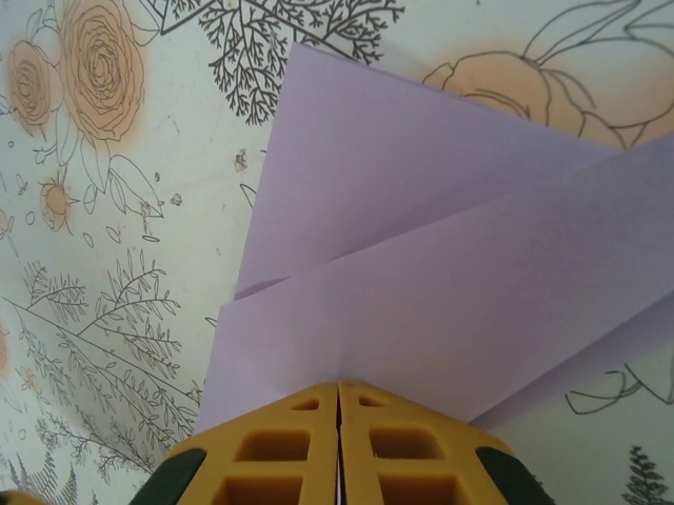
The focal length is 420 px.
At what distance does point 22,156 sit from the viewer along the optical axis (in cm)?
15.0

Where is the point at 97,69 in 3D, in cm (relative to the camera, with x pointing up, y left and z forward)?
(5.1, 6.8, 11.5)

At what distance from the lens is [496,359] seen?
2.75 inches

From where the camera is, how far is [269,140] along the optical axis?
3.50 inches

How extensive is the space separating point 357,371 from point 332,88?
0.06m

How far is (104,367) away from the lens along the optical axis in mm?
152

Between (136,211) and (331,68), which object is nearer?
(331,68)

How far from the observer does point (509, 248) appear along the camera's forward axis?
6.5 cm

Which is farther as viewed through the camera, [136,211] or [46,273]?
[46,273]

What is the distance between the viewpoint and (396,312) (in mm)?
78

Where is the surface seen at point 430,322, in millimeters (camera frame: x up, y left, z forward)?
(-13, -17, 75)

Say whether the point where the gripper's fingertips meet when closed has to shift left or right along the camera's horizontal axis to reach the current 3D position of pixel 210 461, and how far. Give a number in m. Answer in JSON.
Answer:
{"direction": "left", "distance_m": 0.020}

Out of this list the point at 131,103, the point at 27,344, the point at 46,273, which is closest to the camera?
the point at 131,103

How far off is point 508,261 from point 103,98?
0.12 metres

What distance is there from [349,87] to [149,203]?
0.232 feet

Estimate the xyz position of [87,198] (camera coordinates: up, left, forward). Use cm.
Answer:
(1.7, 8.0, 13.2)

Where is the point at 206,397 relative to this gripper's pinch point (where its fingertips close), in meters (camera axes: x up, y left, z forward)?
(-0.008, 0.039, 0.027)

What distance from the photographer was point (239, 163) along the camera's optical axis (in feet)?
0.31

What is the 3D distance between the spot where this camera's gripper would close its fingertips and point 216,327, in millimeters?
40

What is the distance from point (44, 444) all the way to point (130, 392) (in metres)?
0.10

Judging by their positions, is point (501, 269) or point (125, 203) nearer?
point (501, 269)

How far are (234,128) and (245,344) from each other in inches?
2.05

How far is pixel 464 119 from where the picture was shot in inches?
2.60

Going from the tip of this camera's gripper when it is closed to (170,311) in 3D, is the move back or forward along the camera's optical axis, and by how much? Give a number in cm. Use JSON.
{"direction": "forward", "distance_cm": 2.9}

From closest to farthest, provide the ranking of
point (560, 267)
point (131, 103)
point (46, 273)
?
point (560, 267) → point (131, 103) → point (46, 273)

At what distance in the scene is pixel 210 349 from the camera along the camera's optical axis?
0.12 metres

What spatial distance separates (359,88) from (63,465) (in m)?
0.23
